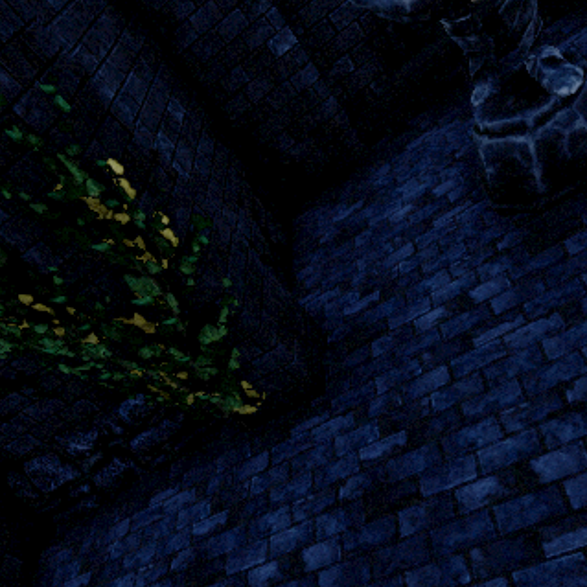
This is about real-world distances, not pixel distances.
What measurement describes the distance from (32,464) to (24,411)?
25.4 inches

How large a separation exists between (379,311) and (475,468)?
1756 millimetres

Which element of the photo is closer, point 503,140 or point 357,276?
point 503,140

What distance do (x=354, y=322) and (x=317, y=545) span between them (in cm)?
190

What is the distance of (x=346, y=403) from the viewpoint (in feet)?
13.7

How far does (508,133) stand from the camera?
13.8 feet

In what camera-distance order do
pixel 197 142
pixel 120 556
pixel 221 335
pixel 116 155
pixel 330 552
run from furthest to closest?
pixel 197 142, pixel 120 556, pixel 221 335, pixel 116 155, pixel 330 552

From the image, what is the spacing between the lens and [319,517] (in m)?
3.61

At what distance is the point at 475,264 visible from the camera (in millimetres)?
4355

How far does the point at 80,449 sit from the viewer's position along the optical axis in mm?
5058

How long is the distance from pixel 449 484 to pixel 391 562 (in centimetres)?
55

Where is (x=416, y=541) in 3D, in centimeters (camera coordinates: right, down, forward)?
(69, 138, 306)

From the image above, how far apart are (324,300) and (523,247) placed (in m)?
1.78

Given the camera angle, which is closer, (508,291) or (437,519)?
(437,519)

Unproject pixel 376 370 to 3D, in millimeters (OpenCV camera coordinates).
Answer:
(612, 584, 4230)

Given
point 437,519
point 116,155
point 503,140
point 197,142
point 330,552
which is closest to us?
point 437,519

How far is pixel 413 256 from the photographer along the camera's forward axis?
16.1 ft

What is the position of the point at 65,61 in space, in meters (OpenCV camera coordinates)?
(-1.29, -1.28, 3.69)

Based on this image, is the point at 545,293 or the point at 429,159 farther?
the point at 429,159

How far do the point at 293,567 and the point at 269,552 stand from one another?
10.0 inches

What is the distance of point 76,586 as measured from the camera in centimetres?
471

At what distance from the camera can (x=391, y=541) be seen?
124 inches

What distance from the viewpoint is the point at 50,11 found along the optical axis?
451 centimetres
